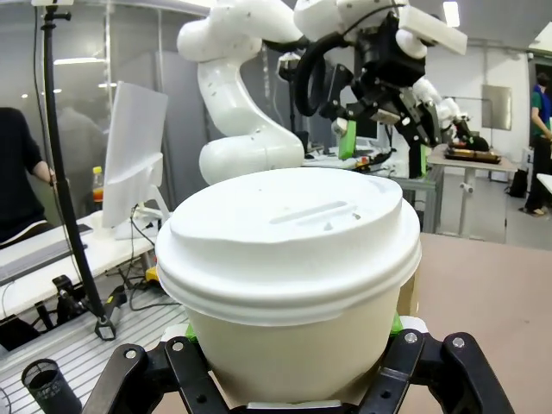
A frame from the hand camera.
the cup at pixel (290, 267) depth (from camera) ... 6.8 centimetres
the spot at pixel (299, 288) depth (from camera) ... 6.7 centimetres
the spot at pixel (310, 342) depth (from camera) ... 7.3 centimetres
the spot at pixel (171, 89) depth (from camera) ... 319.0 centimetres
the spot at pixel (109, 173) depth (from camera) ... 67.7 centimetres
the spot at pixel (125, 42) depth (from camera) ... 254.0 centimetres
